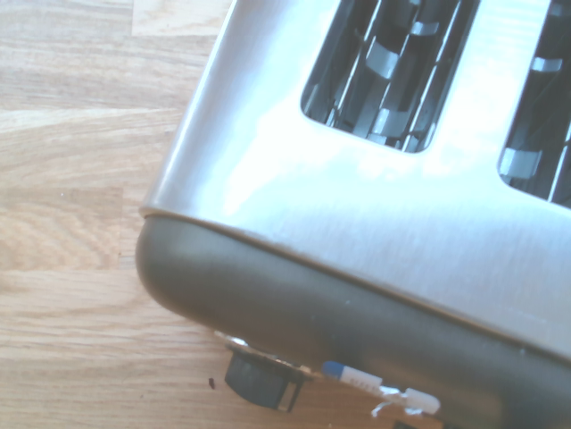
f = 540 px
Is the distance from the camera to the surface at x=353, y=323 smaller than the distance from the camera to the surface at x=211, y=353? Yes or no?
Answer: yes
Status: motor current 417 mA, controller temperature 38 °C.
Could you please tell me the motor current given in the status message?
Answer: The motor current is 417 mA.
How far are the knob at x=259, y=379 and the surface at x=211, y=353 from each other?
Answer: 0.085m
Quick one: depth of the surface at x=203, y=204?
Answer: 0.164m
please estimate depth for the knob at x=259, y=379
Answer: 0.248m
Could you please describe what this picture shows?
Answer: The picture shows a close-up, tilted view from above of part of a brushed-metal toaster with dark slots, a greyish end panel and a dark knob, on a light wooden surface.
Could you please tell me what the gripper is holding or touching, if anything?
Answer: No gripper is visible in the photo, so I can't see it holding or touching anything.
